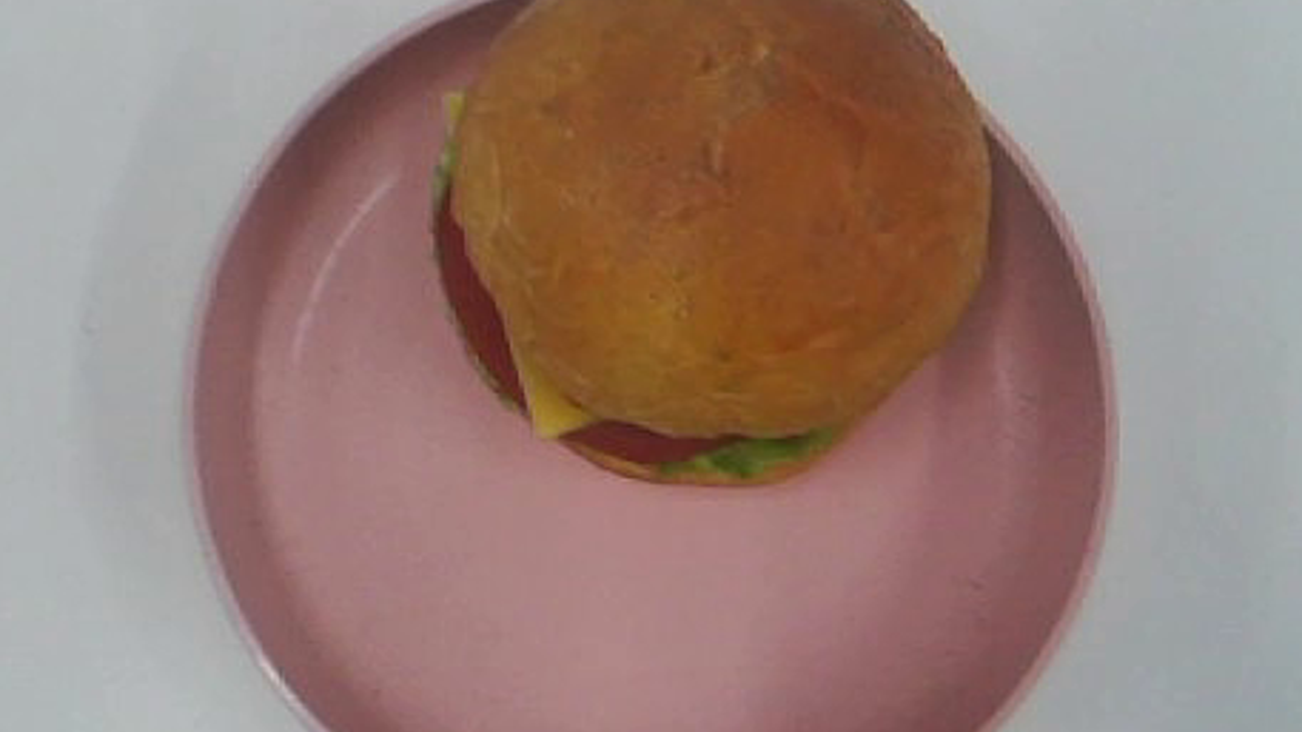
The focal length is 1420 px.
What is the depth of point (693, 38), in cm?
25.5
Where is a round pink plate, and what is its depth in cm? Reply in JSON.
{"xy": [633, 696], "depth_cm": 33.4}
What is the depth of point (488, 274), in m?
0.276
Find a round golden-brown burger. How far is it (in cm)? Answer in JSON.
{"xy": [716, 189], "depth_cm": 25.1}
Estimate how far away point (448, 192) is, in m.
0.311
